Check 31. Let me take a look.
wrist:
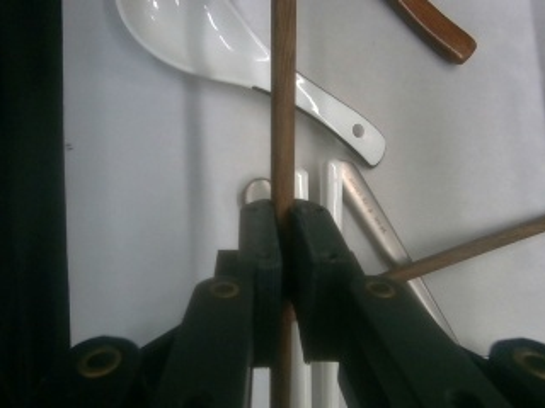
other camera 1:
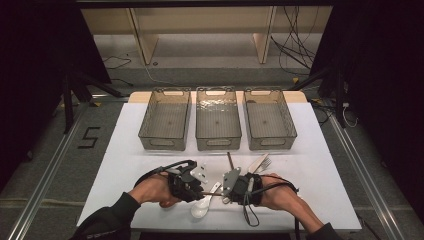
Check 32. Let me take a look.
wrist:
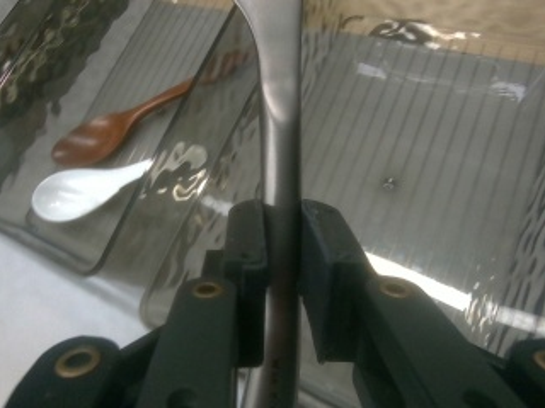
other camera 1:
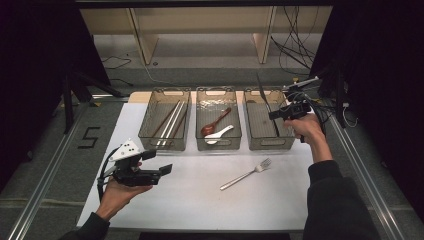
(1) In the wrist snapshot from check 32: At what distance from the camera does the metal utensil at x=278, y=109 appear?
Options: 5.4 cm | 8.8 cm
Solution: 8.8 cm
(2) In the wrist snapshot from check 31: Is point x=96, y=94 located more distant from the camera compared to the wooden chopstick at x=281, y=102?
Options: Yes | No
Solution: Yes
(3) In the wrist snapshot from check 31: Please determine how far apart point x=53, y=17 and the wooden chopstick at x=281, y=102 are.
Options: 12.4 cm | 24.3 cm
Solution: 12.4 cm
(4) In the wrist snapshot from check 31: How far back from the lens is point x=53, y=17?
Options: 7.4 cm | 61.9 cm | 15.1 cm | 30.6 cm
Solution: 15.1 cm
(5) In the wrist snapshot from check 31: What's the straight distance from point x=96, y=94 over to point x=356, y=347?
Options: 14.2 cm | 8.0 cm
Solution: 14.2 cm
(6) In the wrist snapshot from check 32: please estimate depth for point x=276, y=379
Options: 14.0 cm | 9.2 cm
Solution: 9.2 cm
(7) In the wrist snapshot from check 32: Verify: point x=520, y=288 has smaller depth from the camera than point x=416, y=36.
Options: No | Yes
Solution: Yes
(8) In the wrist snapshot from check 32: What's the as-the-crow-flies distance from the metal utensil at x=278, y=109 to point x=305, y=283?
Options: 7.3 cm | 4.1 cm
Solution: 4.1 cm
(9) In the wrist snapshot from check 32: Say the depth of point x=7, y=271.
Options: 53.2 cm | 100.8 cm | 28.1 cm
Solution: 28.1 cm
